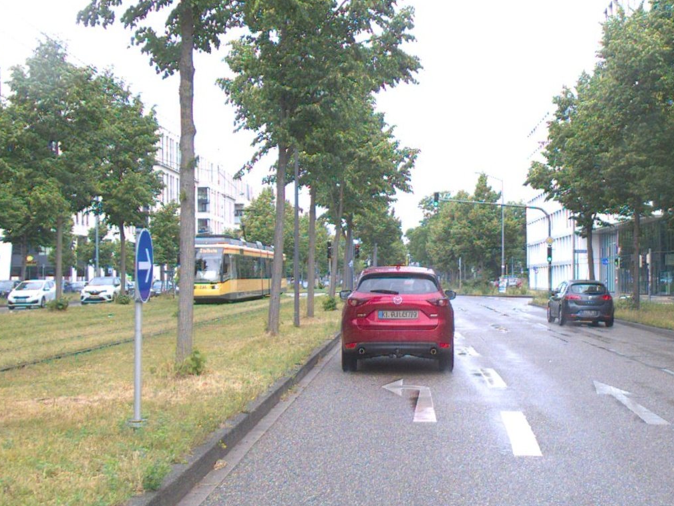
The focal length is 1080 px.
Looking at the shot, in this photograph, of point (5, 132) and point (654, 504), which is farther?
point (5, 132)

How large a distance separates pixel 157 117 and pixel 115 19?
41863mm

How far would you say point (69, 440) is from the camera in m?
9.04

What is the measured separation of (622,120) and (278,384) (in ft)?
74.1

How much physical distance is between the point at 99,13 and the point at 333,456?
6.16 meters

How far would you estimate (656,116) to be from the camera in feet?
109

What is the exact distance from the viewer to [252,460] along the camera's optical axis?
924 centimetres

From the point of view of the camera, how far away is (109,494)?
680 centimetres

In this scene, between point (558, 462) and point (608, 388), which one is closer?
point (558, 462)

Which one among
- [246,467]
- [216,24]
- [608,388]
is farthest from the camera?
[608,388]

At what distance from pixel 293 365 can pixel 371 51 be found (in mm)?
11179

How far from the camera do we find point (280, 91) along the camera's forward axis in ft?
78.1

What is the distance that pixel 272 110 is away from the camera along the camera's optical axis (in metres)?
23.9

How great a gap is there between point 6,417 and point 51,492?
14.7 ft

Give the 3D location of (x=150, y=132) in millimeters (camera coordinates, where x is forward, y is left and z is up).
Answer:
(53842, 9062, 5602)

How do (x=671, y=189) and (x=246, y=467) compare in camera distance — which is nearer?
(x=246, y=467)

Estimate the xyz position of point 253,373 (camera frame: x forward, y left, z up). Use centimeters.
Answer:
(1485, 113, -158)

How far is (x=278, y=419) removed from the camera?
12.0 m

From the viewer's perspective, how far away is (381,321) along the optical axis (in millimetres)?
16530

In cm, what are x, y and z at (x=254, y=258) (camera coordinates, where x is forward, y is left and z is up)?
(6455, 482, -31)

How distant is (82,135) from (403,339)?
30778 millimetres

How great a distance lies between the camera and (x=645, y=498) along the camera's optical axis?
24.5ft

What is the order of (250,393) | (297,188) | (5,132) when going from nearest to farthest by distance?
(250,393) < (297,188) < (5,132)
